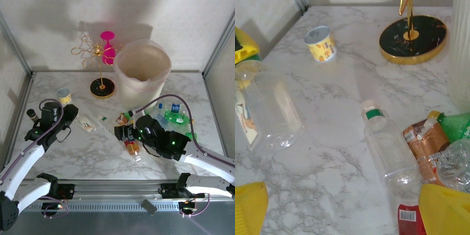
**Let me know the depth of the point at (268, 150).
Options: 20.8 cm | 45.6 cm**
20.8 cm

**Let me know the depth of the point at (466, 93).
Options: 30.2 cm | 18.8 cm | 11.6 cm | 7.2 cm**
30.2 cm

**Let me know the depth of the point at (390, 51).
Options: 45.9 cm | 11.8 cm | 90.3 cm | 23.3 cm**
45.9 cm

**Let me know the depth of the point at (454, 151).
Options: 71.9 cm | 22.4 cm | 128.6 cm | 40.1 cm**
22.4 cm

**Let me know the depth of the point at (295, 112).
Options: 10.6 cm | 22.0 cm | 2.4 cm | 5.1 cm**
22.0 cm

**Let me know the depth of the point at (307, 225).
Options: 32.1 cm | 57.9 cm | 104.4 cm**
32.1 cm

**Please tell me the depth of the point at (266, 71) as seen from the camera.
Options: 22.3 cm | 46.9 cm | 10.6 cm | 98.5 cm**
22.3 cm

